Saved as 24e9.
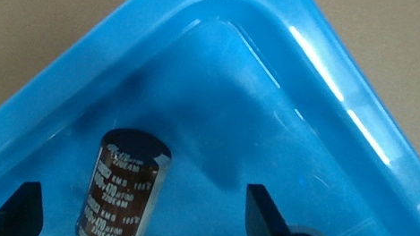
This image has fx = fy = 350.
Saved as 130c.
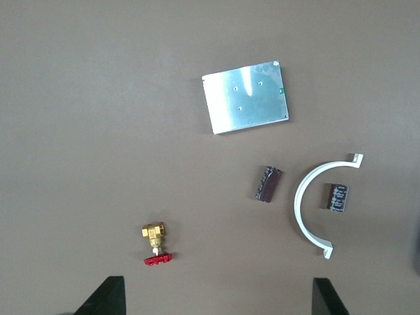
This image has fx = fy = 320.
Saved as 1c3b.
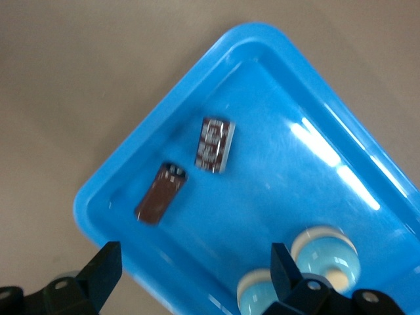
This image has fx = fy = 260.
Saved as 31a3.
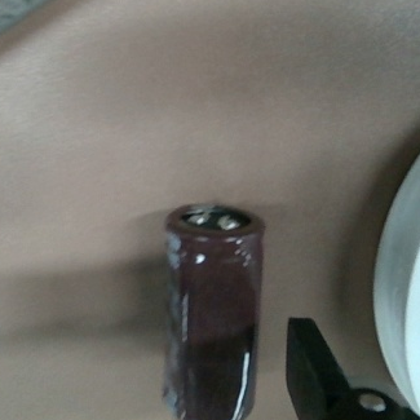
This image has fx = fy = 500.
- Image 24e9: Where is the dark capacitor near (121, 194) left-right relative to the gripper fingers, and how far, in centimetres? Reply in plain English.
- Seen from the wrist camera, the dark capacitor near (121, 194) is offset from the fingertips by 0.6 cm to the left.
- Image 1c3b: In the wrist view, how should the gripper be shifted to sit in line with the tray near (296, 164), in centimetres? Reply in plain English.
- The in-plane displacement between the gripper axis and the tray near (296, 164) amounts to 9.3 cm to the right and 5.1 cm up.
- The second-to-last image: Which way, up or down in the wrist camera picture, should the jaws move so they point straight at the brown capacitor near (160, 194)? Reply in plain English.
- To be aimed dead at the brown capacitor near (160, 194), I should move in my camera view up.
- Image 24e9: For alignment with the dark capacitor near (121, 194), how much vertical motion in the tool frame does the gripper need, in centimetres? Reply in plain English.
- According to the wrist camera, the dark capacitor near (121, 194) sits relative to the claw's center line at 1.9 cm up.
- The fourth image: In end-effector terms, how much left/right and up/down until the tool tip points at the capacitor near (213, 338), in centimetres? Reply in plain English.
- To aim the arm at the capacitor near (213, 338), jog it 2.3 cm to the right and 1.0 cm up.
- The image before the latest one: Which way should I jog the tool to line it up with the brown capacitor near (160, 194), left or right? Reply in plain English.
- In the photo, the brown capacitor near (160, 194) is found to the left of the gripper.
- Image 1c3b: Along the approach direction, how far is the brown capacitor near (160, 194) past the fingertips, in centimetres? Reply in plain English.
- In the gripper's forward direction, the gap from the tips to the brown capacitor near (160, 194) measures 7.7 cm.
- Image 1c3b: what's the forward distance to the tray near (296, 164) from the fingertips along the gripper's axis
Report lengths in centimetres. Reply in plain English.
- The forward distance from the fingertips along the tool axis to the tray near (296, 164) is 9.0 cm.
